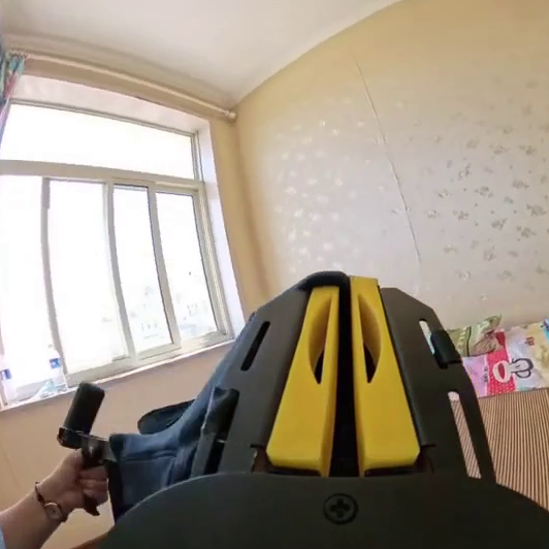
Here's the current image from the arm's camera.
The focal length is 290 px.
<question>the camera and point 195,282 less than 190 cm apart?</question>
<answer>No.</answer>
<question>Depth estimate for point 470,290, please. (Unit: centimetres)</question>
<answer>143.4 cm.</answer>
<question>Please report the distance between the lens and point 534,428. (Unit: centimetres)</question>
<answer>48.9 cm.</answer>
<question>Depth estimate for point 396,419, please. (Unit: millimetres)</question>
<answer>60 mm.</answer>
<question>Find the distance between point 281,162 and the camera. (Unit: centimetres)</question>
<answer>238.7 cm.</answer>
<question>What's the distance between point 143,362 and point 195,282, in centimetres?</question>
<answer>81.9 cm.</answer>
